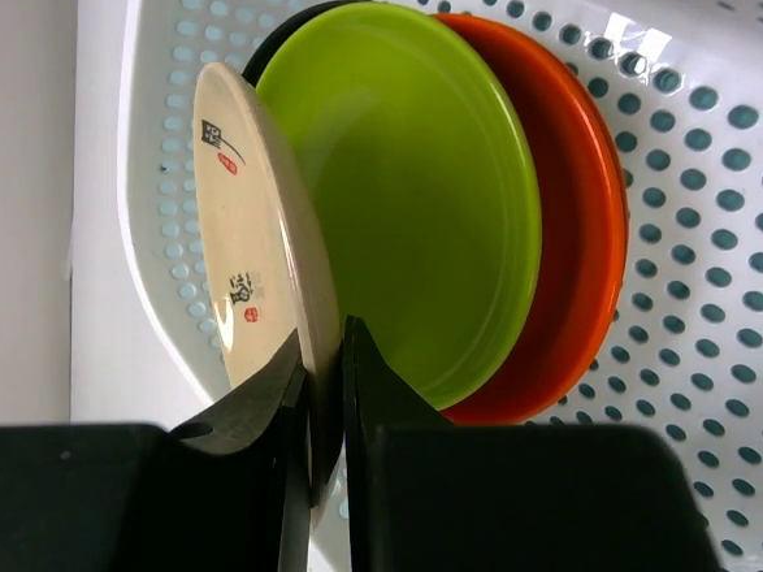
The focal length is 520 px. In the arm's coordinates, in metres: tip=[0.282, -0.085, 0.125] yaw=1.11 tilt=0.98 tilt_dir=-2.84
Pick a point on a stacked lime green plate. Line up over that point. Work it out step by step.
Stacked lime green plate: pixel (415, 196)
Going straight down, the gripper lands at: (430, 297)
Gap right in the picture ≈ -0.007 m
Gap up in the picture ≈ 0.034 m
Picture right, in the arm's axes = (cos(yaw), sin(yaw)) = (cos(1.11), sin(1.11)) = (0.445, 0.896)
Picture up, in the arm's axes = (-sin(yaw), cos(yaw)) = (-0.896, 0.445)
Move = gap right × picture right + gap up × picture up = -0.007 × (0.445, 0.896) + 0.034 × (-0.896, 0.445) = (-0.034, 0.009) m
Target = tip + move = (0.282, -0.085) + (-0.034, 0.009) = (0.248, -0.076) m
Length of the move = √((-0.034)² + 0.009²) = 0.035 m
Already lined up (within 0.02 m)? 0.035 ≥ 0.02, so no
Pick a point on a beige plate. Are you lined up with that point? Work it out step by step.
Beige plate: pixel (252, 228)
Going straight down, the gripper lands at: (430, 297)
Gap right in the picture ≈ -0.050 m
Gap up in the picture ≈ 0.024 m
Picture right, in the arm's axes = (cos(yaw), sin(yaw)) = (cos(1.11), sin(1.11)) = (0.445, 0.896)
Picture up, in the arm's axes = (-sin(yaw), cos(yaw)) = (-0.896, 0.445)
Move = gap right × picture right + gap up × picture up = -0.050 × (0.445, 0.896) + 0.024 × (-0.896, 0.445) = (-0.044, -0.034) m
Target = tip + move = (0.282, -0.085) + (-0.044, -0.034) = (0.238, -0.119) m
Length of the move = √((-0.044)² + (-0.034)²) = 0.056 m
Lined up (within 0.02 m)? 0.056 ≥ 0.02, so no
